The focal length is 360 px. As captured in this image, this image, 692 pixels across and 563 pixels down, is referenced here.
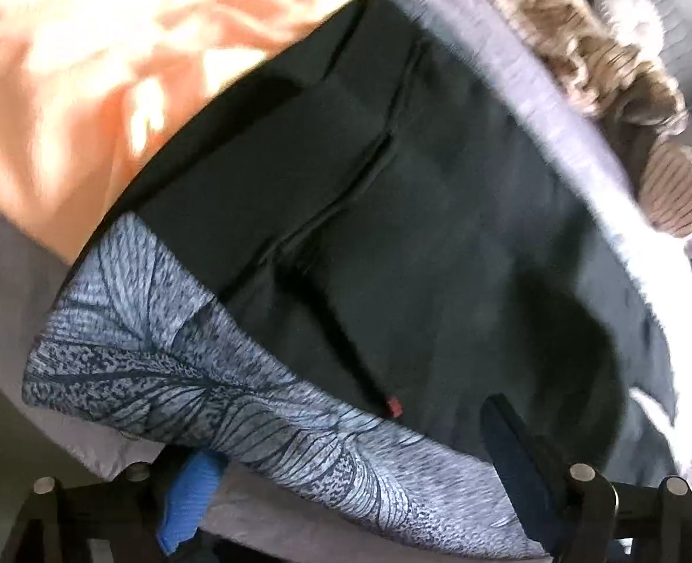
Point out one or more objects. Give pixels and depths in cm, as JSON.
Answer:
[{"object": "patterned waistband", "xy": [170, 369], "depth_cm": 9.7}, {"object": "pants", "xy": [385, 228], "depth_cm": 16.4}]

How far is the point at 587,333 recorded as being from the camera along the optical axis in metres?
0.229

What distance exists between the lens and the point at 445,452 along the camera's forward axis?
0.158 meters

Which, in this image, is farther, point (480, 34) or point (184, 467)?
point (480, 34)

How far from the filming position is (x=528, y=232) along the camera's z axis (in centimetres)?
24.0

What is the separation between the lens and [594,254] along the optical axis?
0.312m

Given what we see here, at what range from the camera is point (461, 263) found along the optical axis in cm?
19.1

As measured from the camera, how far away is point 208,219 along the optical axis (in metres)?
0.119

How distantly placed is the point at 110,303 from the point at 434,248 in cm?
14.8

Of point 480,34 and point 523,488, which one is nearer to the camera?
point 523,488

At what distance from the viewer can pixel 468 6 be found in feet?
1.121

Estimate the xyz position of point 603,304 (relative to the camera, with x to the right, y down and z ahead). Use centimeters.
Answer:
(27.0, 2.1, 30.9)

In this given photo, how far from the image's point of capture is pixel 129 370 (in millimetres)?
87

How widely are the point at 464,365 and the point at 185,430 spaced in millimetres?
139

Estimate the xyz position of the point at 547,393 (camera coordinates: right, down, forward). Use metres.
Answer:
(0.132, 0.073, 0.204)

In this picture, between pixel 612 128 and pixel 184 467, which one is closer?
pixel 184 467

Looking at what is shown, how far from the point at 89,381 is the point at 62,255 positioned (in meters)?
0.063

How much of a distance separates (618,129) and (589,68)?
0.433 feet
